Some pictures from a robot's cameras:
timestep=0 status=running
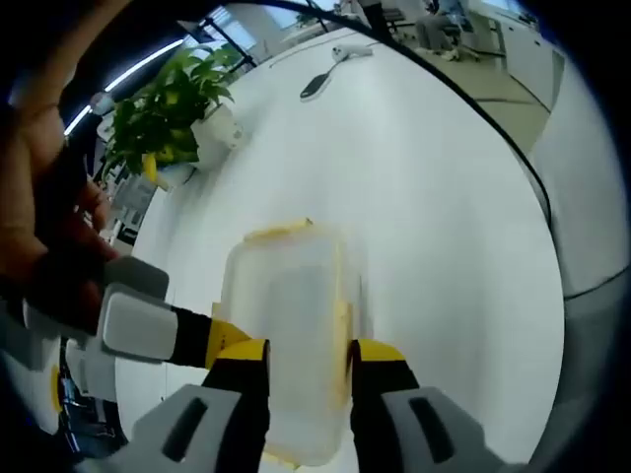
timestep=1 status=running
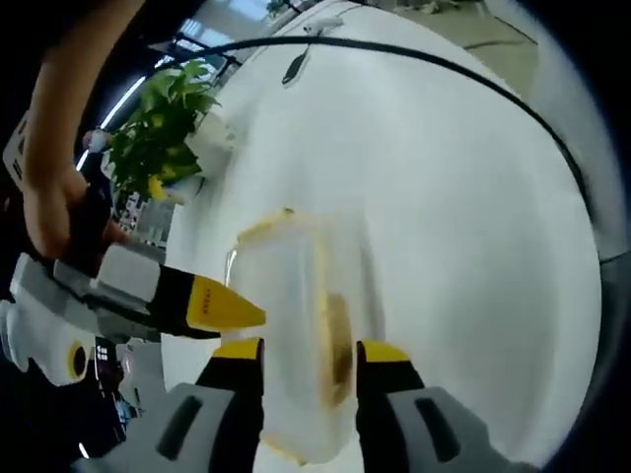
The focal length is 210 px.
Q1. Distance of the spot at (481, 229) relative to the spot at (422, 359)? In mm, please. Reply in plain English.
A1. The distance separating the spot at (422, 359) and the spot at (481, 229) is roughly 102 mm.

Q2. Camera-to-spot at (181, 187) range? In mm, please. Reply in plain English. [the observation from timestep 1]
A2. The depth at the spot at (181, 187) is 551 mm.

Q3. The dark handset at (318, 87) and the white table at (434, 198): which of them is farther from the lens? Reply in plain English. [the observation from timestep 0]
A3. Of the dark handset at (318, 87) and the white table at (434, 198), the one farther from the camera is the dark handset.

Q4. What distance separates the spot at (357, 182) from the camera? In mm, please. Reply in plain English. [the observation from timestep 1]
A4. The estimated depth of the spot at (357, 182) from the camera is 192 mm.

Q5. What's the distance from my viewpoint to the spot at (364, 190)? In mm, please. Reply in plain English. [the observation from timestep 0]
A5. From the lens, the spot at (364, 190) is about 224 mm away.

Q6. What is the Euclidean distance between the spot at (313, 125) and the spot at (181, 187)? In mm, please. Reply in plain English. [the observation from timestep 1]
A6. As the crow flies, the spot at (313, 125) to the spot at (181, 187) is 510 mm.

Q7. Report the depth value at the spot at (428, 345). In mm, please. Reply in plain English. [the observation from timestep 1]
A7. The spot at (428, 345) has a depth from the camera of 119 mm.

